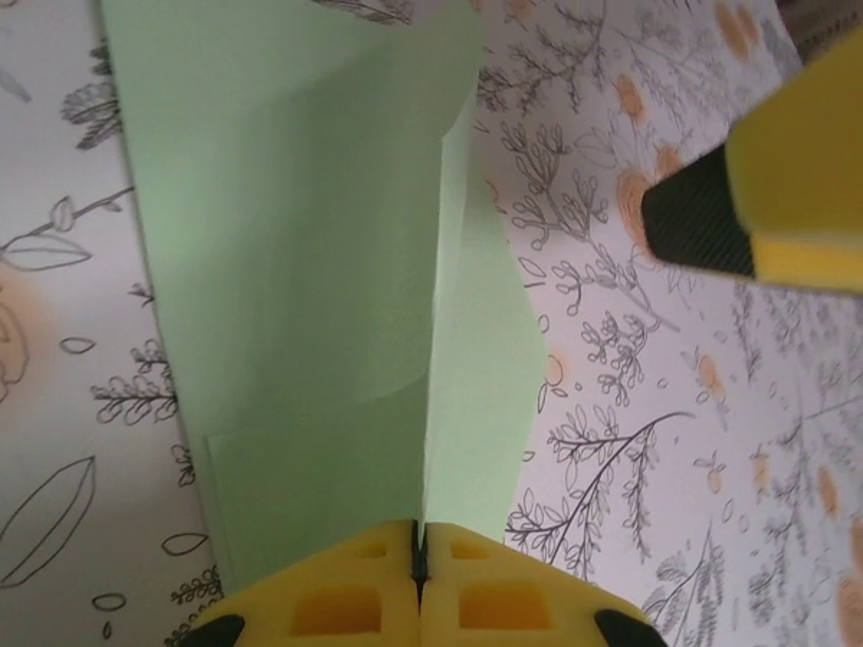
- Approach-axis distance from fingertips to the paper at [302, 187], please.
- 5.8 centimeters
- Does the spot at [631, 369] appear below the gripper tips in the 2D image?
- no
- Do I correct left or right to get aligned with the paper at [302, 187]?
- left
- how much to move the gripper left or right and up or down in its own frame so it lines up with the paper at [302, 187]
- 2.5 centimeters to the left, 4.9 centimeters up
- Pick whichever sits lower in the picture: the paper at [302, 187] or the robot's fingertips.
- the robot's fingertips
